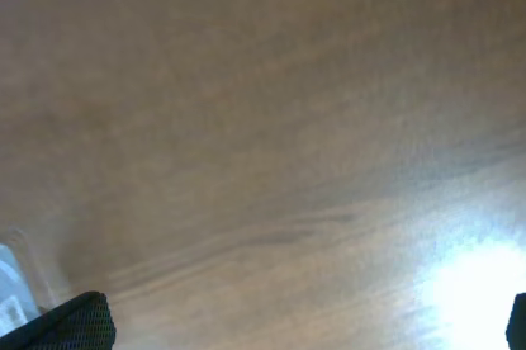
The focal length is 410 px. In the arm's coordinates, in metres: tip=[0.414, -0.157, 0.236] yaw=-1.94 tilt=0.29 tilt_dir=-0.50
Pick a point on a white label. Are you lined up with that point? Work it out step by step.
White label: pixel (5, 317)
Where the gripper would land: (298, 164)
Gap right in the picture ≈ -0.242 m
Gap up in the picture ≈ -0.128 m
Picture right, in the arm's axes = (cos(yaw), sin(yaw)) = (cos(-1.94), sin(-1.94)) = (-0.361, -0.933)
Picture up, in the arm's axes = (-sin(yaw), cos(yaw)) = (0.933, -0.361)
Move = gap right × picture right + gap up × picture up = -0.242 × (-0.361, -0.933) + (-0.128) × (0.933, -0.361) = (-0.032, 0.272) m
New position = tip + move = (0.414, -0.157) + (-0.032, 0.272) = (0.382, 0.115) m
Distance to move = √((-0.032)² + 0.272²) = 0.274 m
Lined up (within 0.02 m)? 0.274 ≥ 0.02, so no
